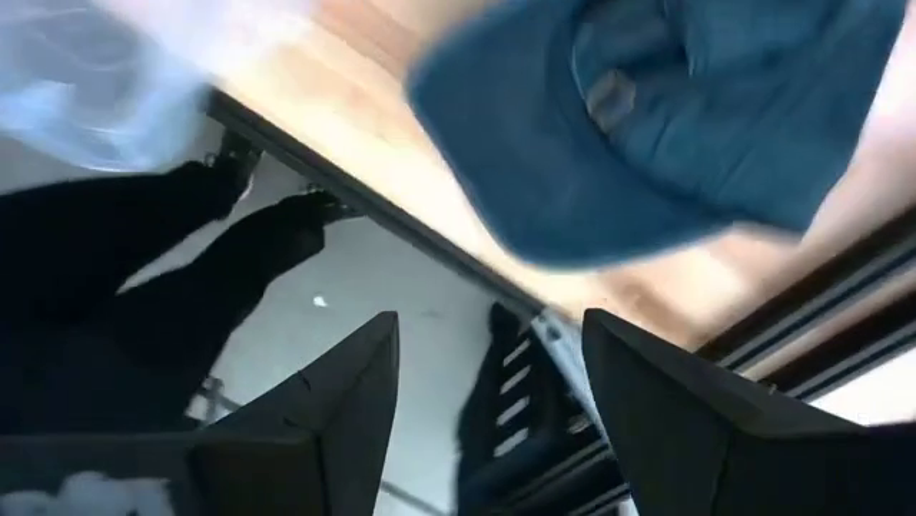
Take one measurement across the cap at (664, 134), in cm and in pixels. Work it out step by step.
True size ≈ 22.9 cm
Endpoints: (430, 134), (859, 134)
Size in pixels = 859 − 430 = 429 px
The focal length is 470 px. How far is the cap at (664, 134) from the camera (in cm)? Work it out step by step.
Distance from the camera = focal length × true size / size in pixels = 470 × 22.9 / 429 = 25.1 cm
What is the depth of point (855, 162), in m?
0.25
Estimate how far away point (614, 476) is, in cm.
41.3
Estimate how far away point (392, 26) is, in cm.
25.3
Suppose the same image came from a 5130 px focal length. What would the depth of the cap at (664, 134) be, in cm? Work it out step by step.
Distance from the camera = focal length × true size / size in pixels = 5130 × 22.9 / 429 = 273.8 cm
